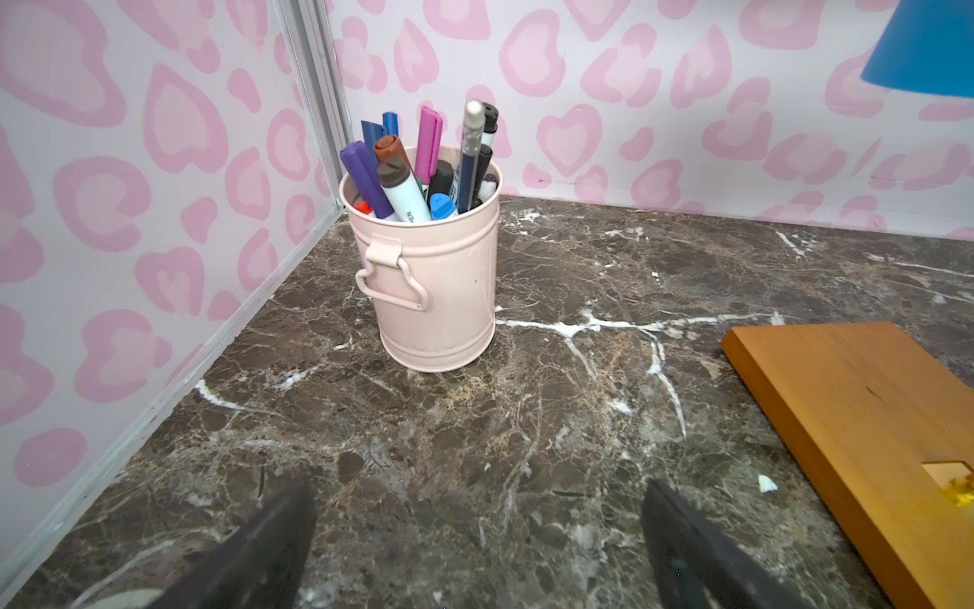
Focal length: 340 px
The pen cup at [427, 275] lies roughly 11.6 centimetres from the fingertips.
